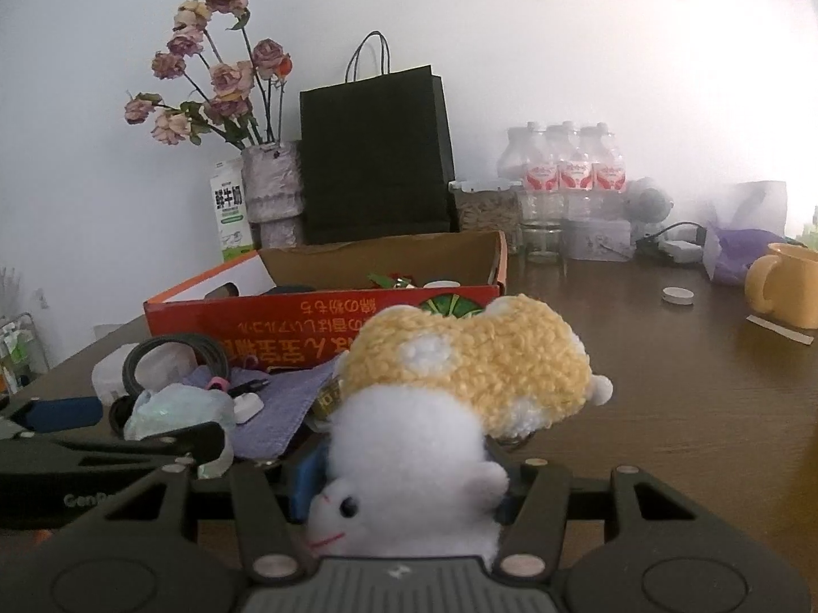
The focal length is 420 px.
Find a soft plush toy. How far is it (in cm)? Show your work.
Position in the image: (512, 362)
Edges: (340, 382), (589, 360)
Size in pixels = sqrt((589 - 340)^2 + (382 - 360)^2) = 250 px
Real size ≈ 9.1 cm
Distance = focal length * real size / size in pixels = 420 * 9.1 / 250 = 15.3 cm
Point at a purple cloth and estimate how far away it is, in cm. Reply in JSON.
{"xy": [291, 392], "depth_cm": 27.7}
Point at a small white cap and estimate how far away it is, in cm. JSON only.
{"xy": [675, 295], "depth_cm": 41.0}
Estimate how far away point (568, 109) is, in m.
0.629
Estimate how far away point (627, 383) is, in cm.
27.9
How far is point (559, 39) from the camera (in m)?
0.575
